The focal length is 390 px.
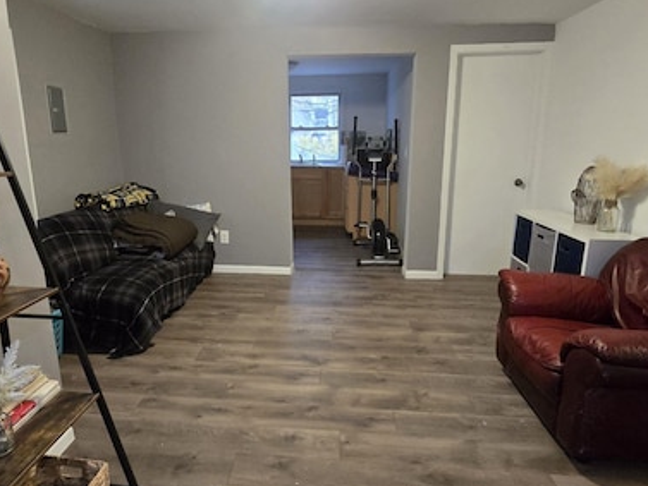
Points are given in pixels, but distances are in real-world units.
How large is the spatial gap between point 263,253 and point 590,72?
10.0 ft

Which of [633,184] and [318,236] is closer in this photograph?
[633,184]

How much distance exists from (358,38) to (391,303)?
230cm

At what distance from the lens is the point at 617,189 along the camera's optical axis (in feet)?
8.30

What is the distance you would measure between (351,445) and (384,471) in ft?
0.59

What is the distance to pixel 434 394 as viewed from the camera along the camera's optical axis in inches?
89.5

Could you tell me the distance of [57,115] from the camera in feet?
9.08

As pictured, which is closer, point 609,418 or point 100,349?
point 609,418

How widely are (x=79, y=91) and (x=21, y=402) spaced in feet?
8.83

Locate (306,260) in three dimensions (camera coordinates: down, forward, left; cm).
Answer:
(15, 445, 23)

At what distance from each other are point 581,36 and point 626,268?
1.88 m

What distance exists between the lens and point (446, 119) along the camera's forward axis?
11.6 feet

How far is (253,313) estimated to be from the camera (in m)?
3.13

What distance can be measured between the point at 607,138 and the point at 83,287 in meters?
3.64

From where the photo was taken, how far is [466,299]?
3.49m

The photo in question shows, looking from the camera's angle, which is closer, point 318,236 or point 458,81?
point 458,81

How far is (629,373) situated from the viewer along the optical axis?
1.65 meters

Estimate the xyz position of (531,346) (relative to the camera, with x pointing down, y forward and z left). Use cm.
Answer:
(46, 200, -96)

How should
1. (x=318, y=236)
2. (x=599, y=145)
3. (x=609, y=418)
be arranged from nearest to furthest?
(x=609, y=418)
(x=599, y=145)
(x=318, y=236)

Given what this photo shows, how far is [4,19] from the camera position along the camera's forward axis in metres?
1.26

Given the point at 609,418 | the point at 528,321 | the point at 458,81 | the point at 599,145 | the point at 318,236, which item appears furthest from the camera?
the point at 318,236

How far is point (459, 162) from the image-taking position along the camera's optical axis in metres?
3.74

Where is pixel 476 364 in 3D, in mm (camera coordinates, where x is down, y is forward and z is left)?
(701, 2549, -894)
